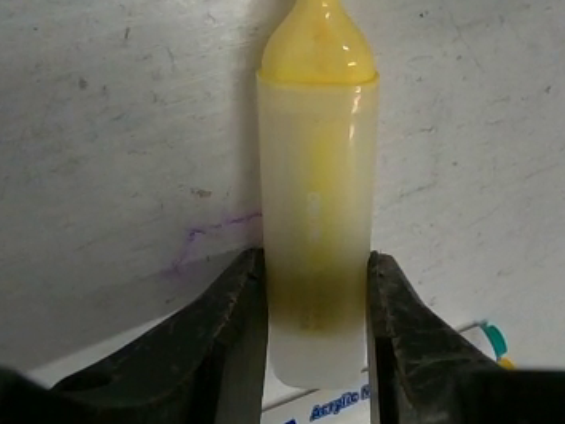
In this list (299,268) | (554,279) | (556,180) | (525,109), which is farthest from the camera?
(554,279)

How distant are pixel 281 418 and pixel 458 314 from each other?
0.07 m

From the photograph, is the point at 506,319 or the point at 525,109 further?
the point at 506,319

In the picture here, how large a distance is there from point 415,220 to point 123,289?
0.08 meters

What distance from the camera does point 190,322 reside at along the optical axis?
101mm

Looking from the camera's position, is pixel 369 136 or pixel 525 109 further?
pixel 525 109

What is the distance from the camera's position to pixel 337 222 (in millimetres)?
135

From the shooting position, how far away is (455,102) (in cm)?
15.1

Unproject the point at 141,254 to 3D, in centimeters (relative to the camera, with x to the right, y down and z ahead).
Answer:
(-3.0, 0.9, 13.8)

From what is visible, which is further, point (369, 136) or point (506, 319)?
point (506, 319)

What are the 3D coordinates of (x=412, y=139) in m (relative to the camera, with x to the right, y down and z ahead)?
(0.032, -0.018, 0.152)

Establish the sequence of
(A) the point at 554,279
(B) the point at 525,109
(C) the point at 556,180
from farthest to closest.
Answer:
(A) the point at 554,279
(C) the point at 556,180
(B) the point at 525,109

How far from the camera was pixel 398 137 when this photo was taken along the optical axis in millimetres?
150

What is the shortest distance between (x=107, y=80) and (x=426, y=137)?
0.255 feet

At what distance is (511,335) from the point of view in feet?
0.73

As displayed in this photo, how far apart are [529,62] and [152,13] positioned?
0.10m

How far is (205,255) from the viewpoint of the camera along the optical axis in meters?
0.14

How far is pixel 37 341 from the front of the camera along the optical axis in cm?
13.9

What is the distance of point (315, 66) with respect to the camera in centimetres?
11.6

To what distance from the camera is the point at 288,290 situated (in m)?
0.15

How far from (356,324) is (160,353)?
0.248 ft

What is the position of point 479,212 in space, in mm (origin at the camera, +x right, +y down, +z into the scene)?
(57, 0, 178)
